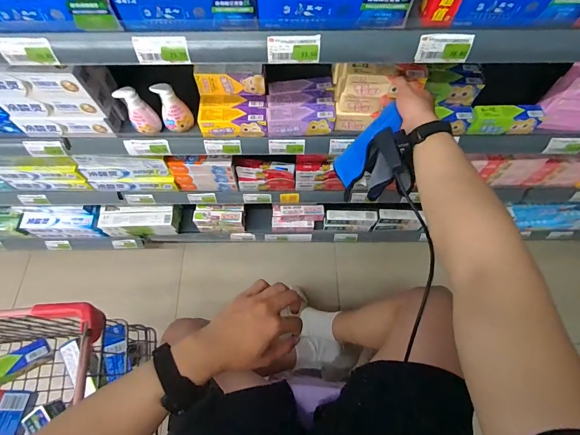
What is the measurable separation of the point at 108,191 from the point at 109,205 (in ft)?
0.245

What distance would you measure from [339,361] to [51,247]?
3.286 ft

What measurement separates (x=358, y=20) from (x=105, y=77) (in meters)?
0.502

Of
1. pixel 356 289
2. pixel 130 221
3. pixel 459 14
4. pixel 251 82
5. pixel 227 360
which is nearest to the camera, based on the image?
pixel 227 360

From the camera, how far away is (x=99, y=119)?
2.119ft

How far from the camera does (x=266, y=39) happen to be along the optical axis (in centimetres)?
48.2

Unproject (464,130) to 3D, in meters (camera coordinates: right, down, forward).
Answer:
(0.376, -0.187, 0.691)

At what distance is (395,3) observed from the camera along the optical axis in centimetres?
44.0

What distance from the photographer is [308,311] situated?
100.6cm

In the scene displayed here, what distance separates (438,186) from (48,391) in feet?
2.618

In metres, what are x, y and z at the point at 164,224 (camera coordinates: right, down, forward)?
(-0.391, 0.024, 0.993)

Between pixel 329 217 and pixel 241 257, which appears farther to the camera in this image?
pixel 241 257

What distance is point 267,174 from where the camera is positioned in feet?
2.828

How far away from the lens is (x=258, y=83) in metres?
0.658

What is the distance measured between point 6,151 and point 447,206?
0.937 meters

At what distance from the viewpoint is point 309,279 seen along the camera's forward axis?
121.7 centimetres

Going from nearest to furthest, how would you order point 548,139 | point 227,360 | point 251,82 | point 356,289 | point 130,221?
1. point 227,360
2. point 251,82
3. point 548,139
4. point 130,221
5. point 356,289

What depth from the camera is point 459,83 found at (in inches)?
25.28

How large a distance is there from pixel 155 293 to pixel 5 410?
1.988ft

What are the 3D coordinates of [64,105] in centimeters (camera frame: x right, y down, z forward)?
(-43.4, -21.4, 61.0)

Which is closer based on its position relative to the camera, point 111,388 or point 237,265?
point 111,388

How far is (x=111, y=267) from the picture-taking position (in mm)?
1180

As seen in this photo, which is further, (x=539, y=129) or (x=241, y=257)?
(x=241, y=257)
